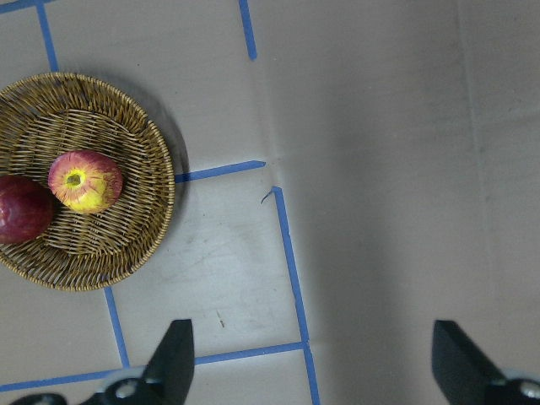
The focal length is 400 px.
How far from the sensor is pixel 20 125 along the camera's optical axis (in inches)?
18.24

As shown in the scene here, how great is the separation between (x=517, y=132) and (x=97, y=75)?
1.617 feet

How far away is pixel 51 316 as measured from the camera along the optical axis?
19.98 inches

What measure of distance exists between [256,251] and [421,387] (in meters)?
0.28

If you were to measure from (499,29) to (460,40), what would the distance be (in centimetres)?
4.4

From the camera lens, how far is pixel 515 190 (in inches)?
18.31

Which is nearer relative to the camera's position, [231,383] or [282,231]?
[282,231]

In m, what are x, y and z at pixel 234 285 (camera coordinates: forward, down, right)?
(0.494, 0.104, -0.053)

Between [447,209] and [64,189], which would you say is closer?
[64,189]

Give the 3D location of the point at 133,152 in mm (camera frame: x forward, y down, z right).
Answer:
(468, -59, -171)

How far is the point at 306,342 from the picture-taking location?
502mm

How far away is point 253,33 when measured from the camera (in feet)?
1.46

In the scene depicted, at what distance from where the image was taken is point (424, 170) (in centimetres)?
46.4

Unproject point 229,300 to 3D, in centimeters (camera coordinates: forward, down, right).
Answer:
(49.7, 12.4, -6.0)

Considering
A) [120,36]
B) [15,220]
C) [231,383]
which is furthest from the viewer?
[231,383]

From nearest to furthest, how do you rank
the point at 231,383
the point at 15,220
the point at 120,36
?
the point at 15,220, the point at 120,36, the point at 231,383

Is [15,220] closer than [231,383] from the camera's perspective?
Yes

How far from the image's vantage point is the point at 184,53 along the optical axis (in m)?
0.45

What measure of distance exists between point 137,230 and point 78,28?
0.801 feet

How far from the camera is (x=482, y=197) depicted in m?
0.47

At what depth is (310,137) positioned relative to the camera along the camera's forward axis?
46.3 cm

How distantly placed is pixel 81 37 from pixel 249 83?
201mm

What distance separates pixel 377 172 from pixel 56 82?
38.1cm
